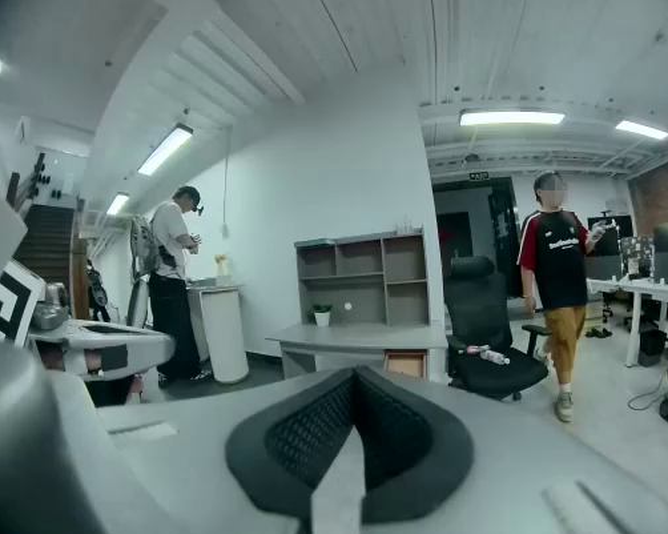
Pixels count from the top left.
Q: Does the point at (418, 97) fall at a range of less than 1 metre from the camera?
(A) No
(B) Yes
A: A
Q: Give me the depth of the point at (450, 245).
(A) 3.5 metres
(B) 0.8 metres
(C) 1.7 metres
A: A
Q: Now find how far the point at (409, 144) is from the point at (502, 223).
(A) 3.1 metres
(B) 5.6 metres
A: A
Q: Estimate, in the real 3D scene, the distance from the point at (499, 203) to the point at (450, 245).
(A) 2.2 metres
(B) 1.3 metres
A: B
